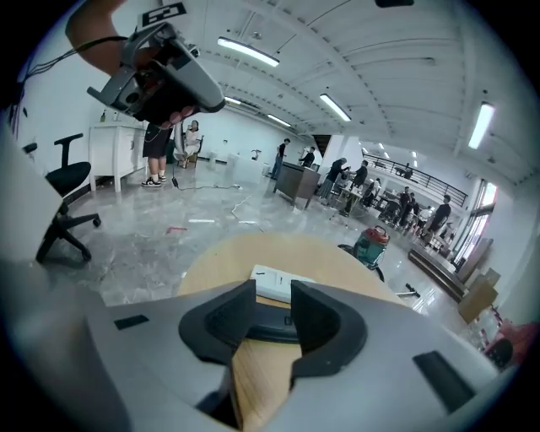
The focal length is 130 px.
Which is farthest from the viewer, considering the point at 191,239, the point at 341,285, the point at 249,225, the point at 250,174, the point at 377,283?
the point at 250,174

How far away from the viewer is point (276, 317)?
0.146 m

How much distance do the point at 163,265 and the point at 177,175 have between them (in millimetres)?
2174

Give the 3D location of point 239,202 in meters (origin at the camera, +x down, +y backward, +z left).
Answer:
(-0.208, -1.760, 0.461)

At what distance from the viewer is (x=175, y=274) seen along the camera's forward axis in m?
0.568

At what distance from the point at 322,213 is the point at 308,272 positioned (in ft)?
8.553

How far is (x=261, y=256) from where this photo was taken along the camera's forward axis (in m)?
0.274

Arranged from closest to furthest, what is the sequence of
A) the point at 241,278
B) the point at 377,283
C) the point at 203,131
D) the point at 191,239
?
the point at 241,278
the point at 377,283
the point at 191,239
the point at 203,131

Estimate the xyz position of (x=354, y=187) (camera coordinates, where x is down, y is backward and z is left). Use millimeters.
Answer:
(-581, -2191, -1605)

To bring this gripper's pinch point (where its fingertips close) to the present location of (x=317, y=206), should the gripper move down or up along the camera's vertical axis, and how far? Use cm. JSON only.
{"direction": "up", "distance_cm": 34.5}

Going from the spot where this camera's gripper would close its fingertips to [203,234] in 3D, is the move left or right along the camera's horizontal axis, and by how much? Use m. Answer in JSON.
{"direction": "left", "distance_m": 0.543}

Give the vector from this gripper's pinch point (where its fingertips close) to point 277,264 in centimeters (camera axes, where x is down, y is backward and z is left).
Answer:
(4.9, -16.0, -1.8)

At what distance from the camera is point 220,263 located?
8.71 inches

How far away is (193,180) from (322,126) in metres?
5.288

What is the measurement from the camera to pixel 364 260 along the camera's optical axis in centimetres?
112.4

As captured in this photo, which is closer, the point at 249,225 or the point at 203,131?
the point at 249,225

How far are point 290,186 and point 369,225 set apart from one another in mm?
2740

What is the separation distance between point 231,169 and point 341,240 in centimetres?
296.8

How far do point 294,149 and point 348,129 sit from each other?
2.796 meters

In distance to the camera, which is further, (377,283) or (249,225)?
(249,225)

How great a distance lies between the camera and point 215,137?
4.717 metres

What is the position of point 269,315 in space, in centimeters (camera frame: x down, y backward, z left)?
(13.1, -14.6, 0.3)

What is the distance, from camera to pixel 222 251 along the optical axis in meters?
0.252

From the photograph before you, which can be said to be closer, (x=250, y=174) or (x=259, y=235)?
(x=259, y=235)

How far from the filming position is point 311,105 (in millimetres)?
3070

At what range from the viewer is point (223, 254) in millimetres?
244

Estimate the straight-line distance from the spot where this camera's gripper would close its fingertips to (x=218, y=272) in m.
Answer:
0.136
